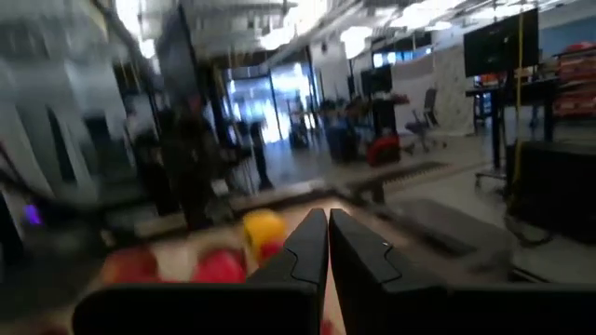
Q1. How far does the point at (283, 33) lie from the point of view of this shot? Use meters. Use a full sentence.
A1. The estimated depth of the point at (283, 33) from the camera is 4.75 metres.

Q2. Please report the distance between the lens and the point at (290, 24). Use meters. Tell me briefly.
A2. The point at (290, 24) sits 4.46 metres from the camera.

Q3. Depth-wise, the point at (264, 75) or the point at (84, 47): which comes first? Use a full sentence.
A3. Out of the point at (264, 75) and the point at (84, 47), closest to the camera is the point at (84, 47).

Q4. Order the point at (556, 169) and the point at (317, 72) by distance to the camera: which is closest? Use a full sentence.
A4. Out of the point at (556, 169) and the point at (317, 72), closest to the camera is the point at (556, 169).

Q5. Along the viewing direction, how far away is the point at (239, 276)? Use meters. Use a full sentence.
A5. From where the picture was taken, the point at (239, 276) is about 0.40 metres away.

